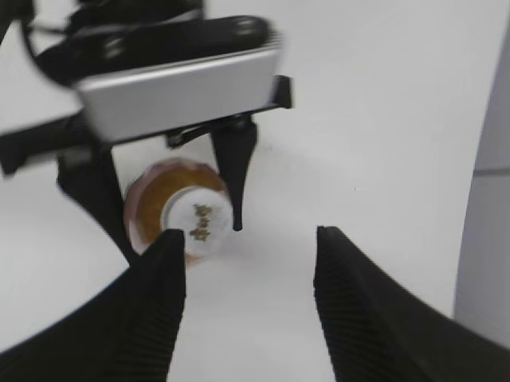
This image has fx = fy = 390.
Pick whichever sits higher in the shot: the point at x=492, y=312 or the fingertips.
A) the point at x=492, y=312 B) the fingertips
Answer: B) the fingertips
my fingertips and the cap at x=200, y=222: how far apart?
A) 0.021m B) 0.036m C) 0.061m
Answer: C) 0.061m
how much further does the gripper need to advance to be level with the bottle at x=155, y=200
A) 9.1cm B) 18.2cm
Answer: A) 9.1cm
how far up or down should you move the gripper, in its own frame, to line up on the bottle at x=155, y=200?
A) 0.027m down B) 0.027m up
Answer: A) 0.027m down
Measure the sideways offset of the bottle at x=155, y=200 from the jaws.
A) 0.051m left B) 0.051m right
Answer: A) 0.051m left
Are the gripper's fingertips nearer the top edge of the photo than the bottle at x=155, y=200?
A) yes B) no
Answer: B) no
